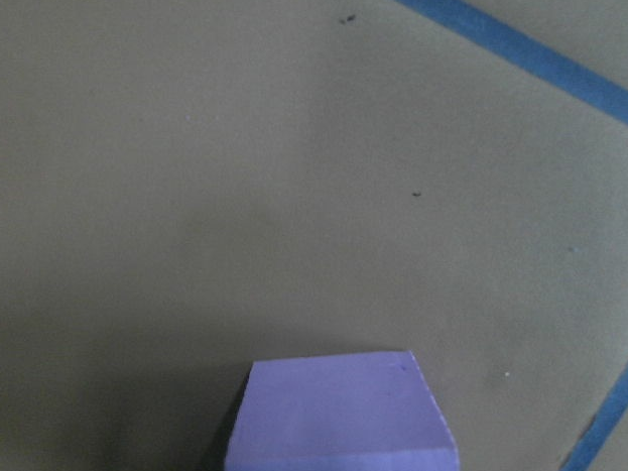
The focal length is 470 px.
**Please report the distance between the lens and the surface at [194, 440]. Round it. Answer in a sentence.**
The surface at [194, 440] lies at roughly 7 inches from the camera.

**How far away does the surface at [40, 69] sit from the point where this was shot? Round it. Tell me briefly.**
The camera depth at the surface at [40, 69] is 6 inches.

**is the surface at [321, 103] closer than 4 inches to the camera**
no

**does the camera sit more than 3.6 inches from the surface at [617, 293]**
yes

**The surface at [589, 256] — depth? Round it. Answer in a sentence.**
Seen from the camera, the surface at [589, 256] lies at a depth of 7 inches.

